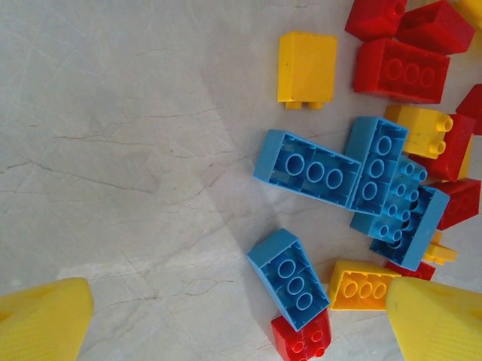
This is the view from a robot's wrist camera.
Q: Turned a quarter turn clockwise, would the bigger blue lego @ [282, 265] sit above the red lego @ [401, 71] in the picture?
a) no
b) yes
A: b)
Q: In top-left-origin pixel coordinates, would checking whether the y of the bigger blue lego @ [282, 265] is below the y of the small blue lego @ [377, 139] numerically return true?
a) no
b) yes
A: a)
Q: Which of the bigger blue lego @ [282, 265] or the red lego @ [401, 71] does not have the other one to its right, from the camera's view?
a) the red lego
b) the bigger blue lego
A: a)
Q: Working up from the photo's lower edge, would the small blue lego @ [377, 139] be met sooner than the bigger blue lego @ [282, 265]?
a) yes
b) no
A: b)
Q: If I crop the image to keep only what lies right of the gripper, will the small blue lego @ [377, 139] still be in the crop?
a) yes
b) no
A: a)
